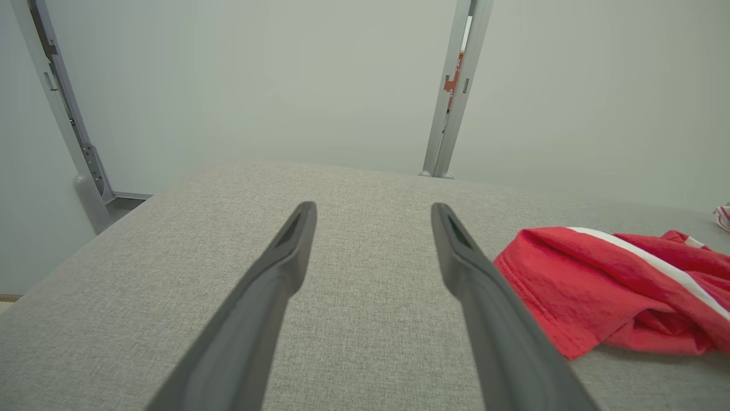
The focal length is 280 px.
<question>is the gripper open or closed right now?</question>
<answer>it's open, with a wide gap between the two fingers.</answer>
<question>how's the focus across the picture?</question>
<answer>mostly sharp, but the gripper fingers are blurry</answer>
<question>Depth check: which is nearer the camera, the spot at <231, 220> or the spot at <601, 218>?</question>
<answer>The spot at <231, 220>.</answer>
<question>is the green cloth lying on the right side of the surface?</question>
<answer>there's a cloth on the right, but it's red with white, not green.</answer>
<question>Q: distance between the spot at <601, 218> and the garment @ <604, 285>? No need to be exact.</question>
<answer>Approximately 25 cm.</answer>
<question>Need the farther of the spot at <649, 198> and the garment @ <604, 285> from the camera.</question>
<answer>The spot at <649, 198>.</answer>
